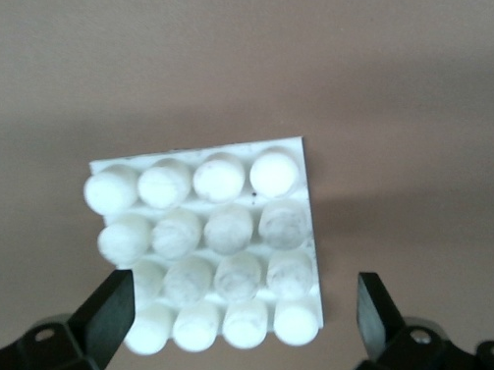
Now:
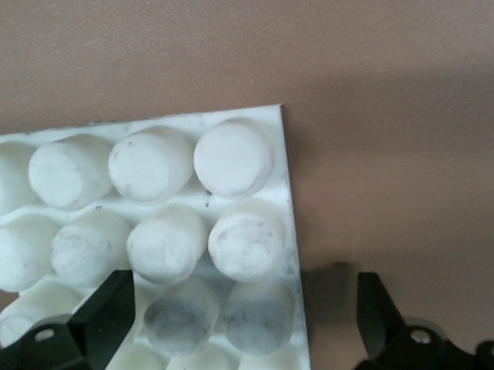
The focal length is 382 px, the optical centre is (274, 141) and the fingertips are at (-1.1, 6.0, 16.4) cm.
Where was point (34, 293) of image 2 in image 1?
[137, 267]
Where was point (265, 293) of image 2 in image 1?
[296, 258]
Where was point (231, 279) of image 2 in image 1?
[273, 250]
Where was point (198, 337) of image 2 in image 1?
[252, 289]
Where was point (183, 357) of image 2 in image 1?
[241, 303]
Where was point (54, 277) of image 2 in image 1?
[151, 255]
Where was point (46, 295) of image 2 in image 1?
[144, 268]
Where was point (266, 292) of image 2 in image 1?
[297, 258]
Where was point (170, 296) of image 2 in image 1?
[233, 264]
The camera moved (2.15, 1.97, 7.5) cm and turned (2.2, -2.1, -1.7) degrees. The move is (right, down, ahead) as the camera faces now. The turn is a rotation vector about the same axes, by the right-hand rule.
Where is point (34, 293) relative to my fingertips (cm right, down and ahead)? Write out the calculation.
Same point in image 1: (137, 267)
Lens distortion: small
With the camera's turn undone = (137, 267) rotated by (-2.2, 2.1, 1.7) degrees = (147, 278)
Disparity in x = 147 − 34 = 113 px
Pixels from centre = 147 − 274 = -127 px
Depth = (focal length × move right − pixels from centre × move ahead) / disparity = (382 × 2.15 − (-127) × 7.5) / 113 = (821.3 − (-952.5)) / 113 = 1773.8 / 113 = 15.7 cm
Right of the camera ≈ -10.0 cm
Down from the camera ≈ 6.4 cm
From the fingertips = (right, down, depth) − fingertips = (-10.0, 6.4, 15.7) − (-1.1, 6.0, 16.4) = (-8.9, 0.4, -0.7) cm
Between the fingers? no
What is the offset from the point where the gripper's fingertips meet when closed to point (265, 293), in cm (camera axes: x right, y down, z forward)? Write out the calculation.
Same point in image 1: (296, 258)
Lens distortion: small
With the camera's turn undone = (296, 258) rotated by (-2.2, 2.1, 1.7) degrees = (307, 275)
Disparity in x = 307 − 265 = 42 px
Pixels from centre = 307 − 274 = 33 px
Depth = (focal length × move right − pixels from centre × move ahead) / disparity = (382 × 2.15 − 33 × 7.5) / 42 = (821.3 − 247.5) / 42 = 573.8 / 42 = 13.7 cm
Right of the camera = (x − centre x) × depth / focal length = (265 − 274) × 13.7 / 382 = -0.3 cm
Down from the camera = (y − centre y) × depth / focal length = (293 − 141) × 13.7 / 382 = 5.5 cm
From the fingertips = (right, down, depth) − fingertips = (-0.3, 5.5, 13.7) − (-1.1, 6.0, 16.4) = (0.8, -0.5, -2.7) cm
Between the fingers? maybe
